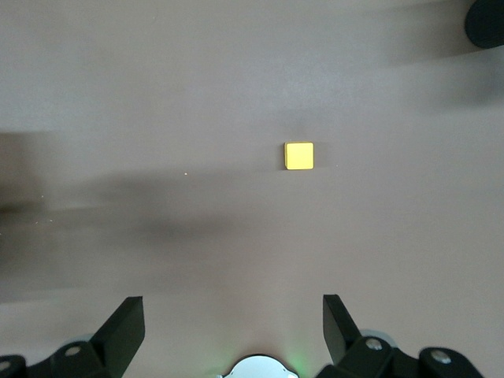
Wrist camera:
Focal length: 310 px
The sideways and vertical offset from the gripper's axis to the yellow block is 98 mm to the right and 84 mm up.
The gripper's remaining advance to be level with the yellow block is 423 mm.
